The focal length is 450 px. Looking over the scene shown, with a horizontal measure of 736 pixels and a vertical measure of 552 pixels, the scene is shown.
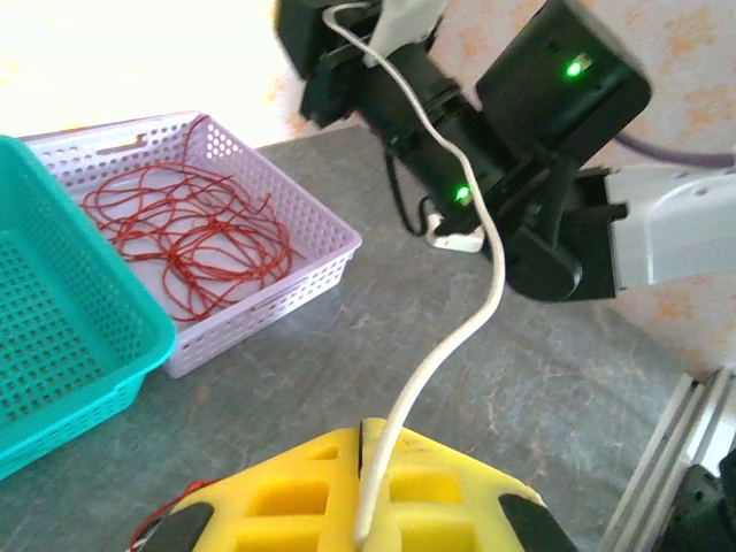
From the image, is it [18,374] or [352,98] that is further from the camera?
[18,374]

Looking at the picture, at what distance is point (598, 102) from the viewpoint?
0.707ft

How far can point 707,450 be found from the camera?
1.800ft

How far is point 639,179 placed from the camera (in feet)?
0.84

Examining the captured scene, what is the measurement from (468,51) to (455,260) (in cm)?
37.1

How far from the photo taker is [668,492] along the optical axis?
486 millimetres

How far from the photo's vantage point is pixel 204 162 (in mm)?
677

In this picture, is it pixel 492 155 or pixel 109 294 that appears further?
pixel 109 294

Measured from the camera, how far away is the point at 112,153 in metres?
0.59

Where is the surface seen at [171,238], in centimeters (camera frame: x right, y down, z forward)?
(-24.0, -4.8, 56.7)

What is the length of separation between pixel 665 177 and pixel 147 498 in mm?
436

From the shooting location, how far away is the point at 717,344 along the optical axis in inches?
25.85

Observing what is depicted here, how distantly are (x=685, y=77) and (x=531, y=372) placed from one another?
16.78 inches

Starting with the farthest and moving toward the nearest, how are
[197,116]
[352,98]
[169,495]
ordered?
[197,116] → [169,495] → [352,98]

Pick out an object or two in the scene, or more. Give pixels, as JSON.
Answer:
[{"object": "white cable", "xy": [496, 282]}]

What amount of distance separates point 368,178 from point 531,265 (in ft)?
1.82

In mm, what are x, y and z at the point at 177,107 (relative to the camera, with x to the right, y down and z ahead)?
(-260, -238, 631)

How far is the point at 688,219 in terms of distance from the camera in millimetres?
234
